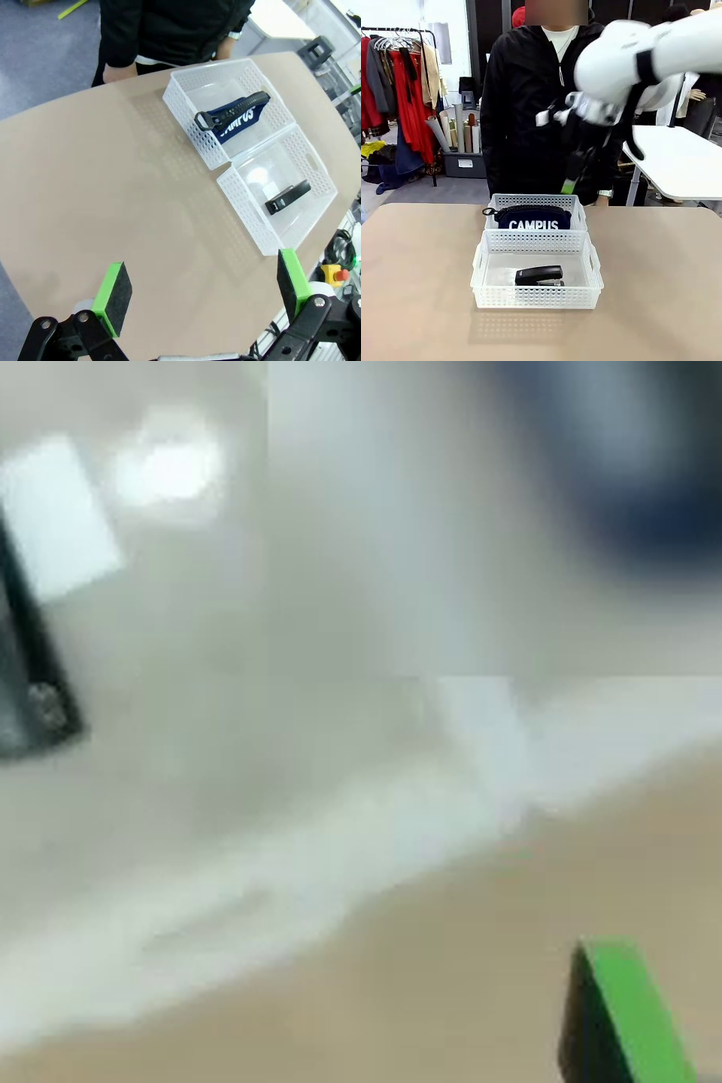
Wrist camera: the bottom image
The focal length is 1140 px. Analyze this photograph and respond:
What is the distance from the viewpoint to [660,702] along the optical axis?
1.138ft

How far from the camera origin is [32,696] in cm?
35.9

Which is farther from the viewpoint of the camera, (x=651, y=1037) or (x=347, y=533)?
(x=347, y=533)

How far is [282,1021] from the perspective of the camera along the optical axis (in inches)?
16.69

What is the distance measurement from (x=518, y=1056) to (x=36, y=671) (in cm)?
23.2

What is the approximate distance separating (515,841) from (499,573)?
97 millimetres

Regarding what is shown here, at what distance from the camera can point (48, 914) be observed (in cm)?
40.9

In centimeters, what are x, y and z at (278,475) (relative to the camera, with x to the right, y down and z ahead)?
(-2.7, -8.4, 38.4)

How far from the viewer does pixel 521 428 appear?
15.22 inches

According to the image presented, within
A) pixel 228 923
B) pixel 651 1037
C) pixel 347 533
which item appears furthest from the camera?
pixel 347 533

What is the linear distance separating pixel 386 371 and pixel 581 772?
0.152 m

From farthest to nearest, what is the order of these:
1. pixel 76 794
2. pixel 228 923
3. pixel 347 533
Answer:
pixel 76 794 > pixel 347 533 > pixel 228 923

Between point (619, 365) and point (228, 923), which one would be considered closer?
point (228, 923)

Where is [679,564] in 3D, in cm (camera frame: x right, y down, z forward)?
(11.4, -5.5, 39.5)

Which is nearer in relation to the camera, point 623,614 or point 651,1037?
point 651,1037

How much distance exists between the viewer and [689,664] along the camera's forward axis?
0.402 m

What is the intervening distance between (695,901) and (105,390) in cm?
28.5

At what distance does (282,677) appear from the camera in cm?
39.8

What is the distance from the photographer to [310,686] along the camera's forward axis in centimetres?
39.9

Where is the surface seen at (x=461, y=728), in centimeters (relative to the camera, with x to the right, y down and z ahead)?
(3.1, 0.2, 34.8)

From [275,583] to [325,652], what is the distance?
30mm

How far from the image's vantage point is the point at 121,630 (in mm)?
393

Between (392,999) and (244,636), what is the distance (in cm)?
14.7
